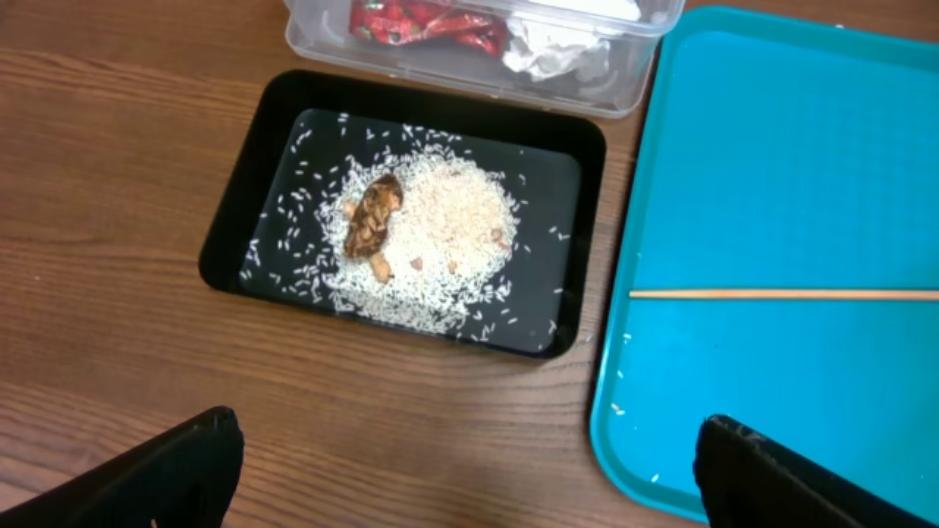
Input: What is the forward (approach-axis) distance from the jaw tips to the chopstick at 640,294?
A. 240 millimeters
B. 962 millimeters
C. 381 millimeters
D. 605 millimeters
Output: A.
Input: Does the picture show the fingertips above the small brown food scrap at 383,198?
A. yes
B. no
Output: B.
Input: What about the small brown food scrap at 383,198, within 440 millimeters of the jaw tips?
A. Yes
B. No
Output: A.
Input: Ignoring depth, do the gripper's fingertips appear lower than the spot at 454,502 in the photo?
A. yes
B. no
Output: B.
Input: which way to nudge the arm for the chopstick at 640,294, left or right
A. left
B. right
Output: B.
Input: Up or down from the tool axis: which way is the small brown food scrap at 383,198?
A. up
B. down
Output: B.
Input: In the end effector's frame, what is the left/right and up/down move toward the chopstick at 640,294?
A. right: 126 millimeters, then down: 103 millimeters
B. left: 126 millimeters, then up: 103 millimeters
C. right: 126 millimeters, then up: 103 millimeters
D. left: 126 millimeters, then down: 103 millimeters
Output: A.
